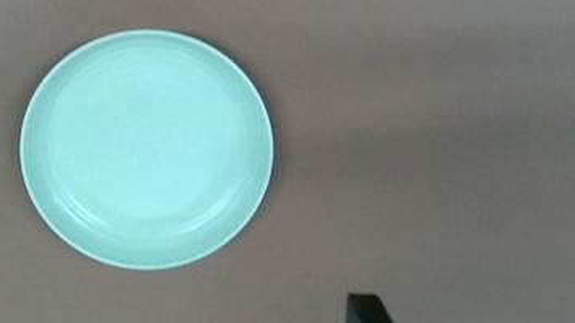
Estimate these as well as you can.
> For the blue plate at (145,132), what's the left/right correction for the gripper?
0.038m left
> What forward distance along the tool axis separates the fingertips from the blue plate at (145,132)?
Approx. 0.350m
